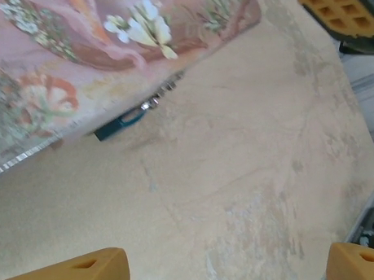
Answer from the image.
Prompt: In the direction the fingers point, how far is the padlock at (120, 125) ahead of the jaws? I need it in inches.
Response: 4.1 in.

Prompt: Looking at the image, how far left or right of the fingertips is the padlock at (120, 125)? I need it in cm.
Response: Left: 6.2 cm.

